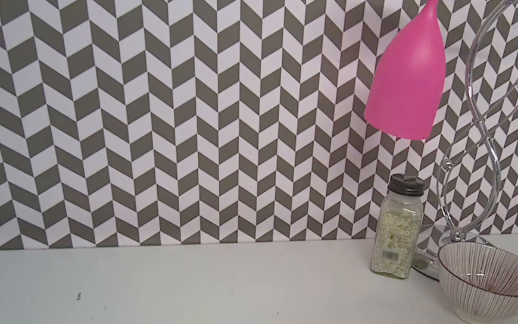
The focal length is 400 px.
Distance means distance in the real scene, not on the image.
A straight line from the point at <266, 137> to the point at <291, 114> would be 4.3 centimetres long.
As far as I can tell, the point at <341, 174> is 58.6 centimetres from the camera.
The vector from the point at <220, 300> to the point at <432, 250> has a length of 28.5 centimetres.
